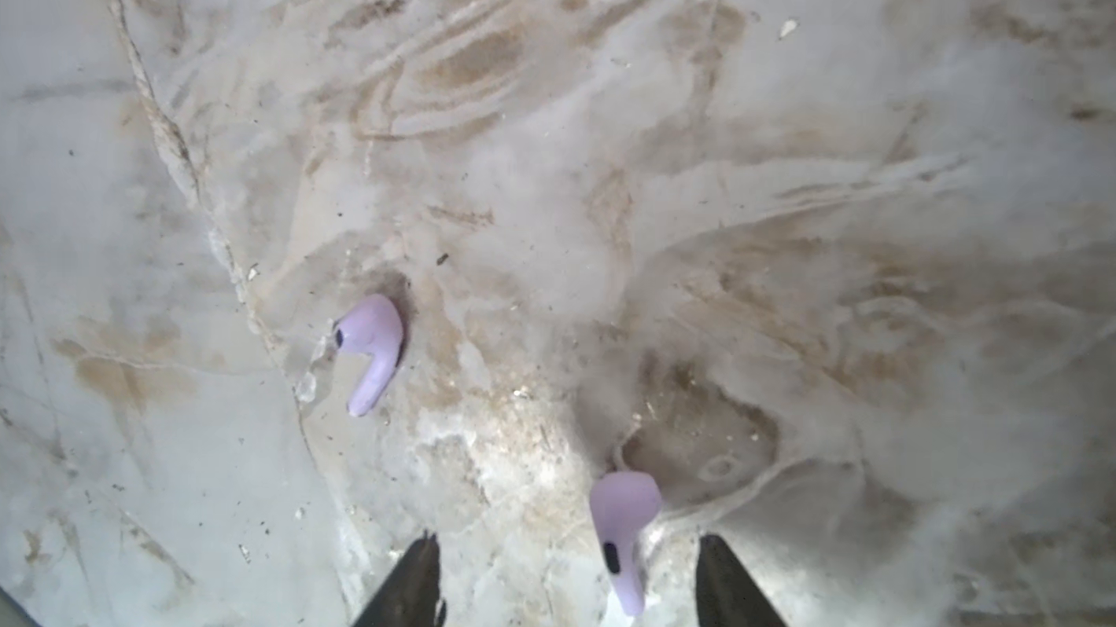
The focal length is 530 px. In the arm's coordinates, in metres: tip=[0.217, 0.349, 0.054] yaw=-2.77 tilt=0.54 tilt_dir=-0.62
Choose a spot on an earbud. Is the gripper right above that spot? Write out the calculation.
Earbud: at (620, 535)
Going straight down, the gripper lands at: (602, 496)
Gap right in the image ≈ 0.005 m
Gap up in the image ≈ -0.007 m
Image right, in the arm's axes = (cos(yaw), sin(yaw)) = (cos(-2.77), sin(-2.77)) = (-0.932, -0.363)
Image up, in the arm's axes = (-sin(yaw), cos(yaw)) = (0.363, -0.932)
Move = gap right × image right + gap up × image up = 0.005 × (-0.932, -0.363) + (-0.007) × (0.363, -0.932) = (-0.007, 0.005) m
New position = tip + move = (0.217, 0.349) + (-0.007, 0.005) = (0.210, 0.354) m
Distance to move = √((-0.007)² + 0.005²) = 0.009 m
Lined up (within 0.02 m)? 0.009 < 0.02, so yes
